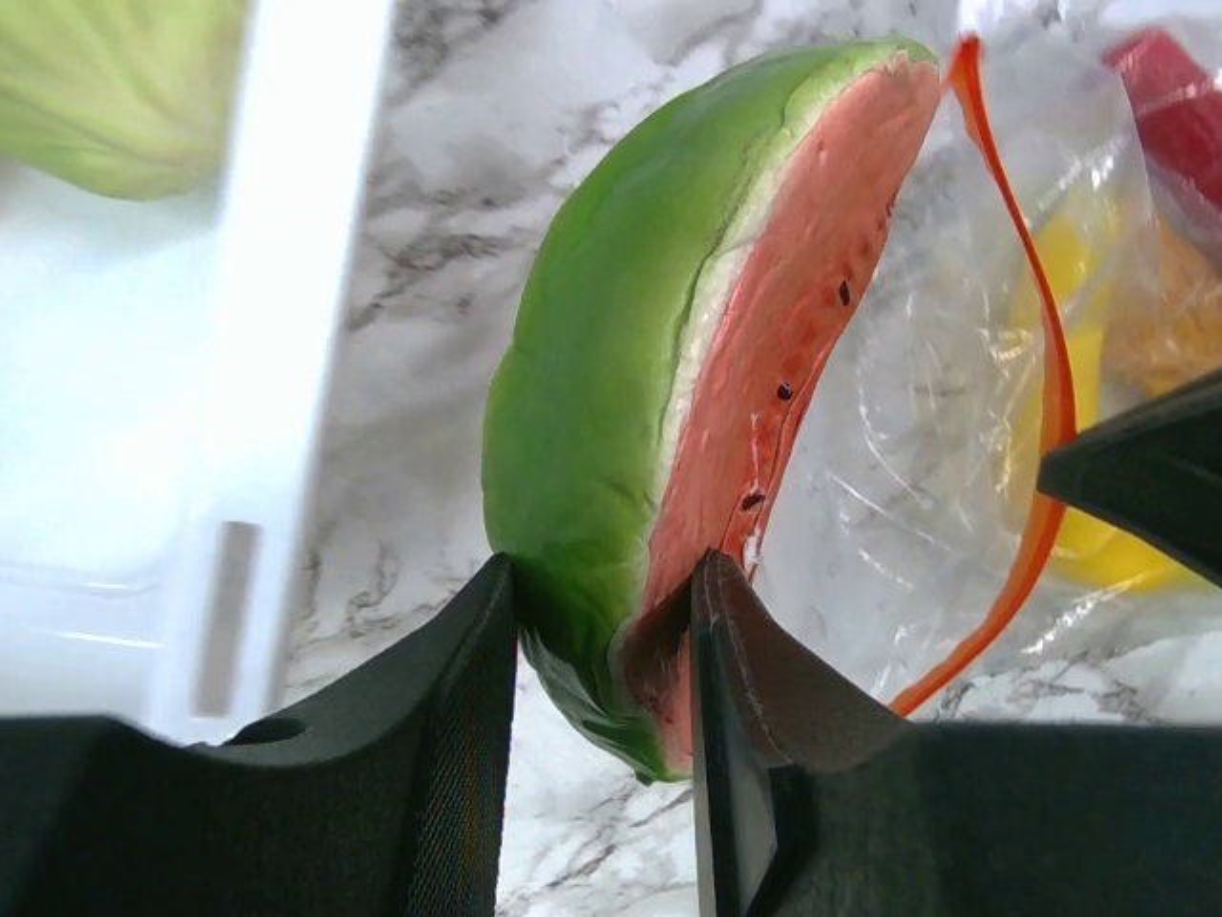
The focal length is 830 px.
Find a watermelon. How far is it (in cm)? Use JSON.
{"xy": [711, 249], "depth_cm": 11.2}
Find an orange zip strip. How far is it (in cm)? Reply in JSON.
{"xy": [1043, 520], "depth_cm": 31.2}
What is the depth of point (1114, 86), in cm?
31.4
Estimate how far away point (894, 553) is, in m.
0.328
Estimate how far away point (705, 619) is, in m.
0.119
